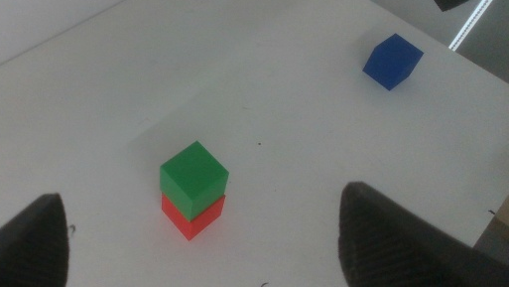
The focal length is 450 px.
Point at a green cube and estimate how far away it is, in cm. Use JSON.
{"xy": [194, 176], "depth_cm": 43.1}
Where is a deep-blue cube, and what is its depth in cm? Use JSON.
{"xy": [395, 57], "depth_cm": 61.8}
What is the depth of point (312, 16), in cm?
75.6
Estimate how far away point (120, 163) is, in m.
0.577
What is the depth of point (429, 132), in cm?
60.8
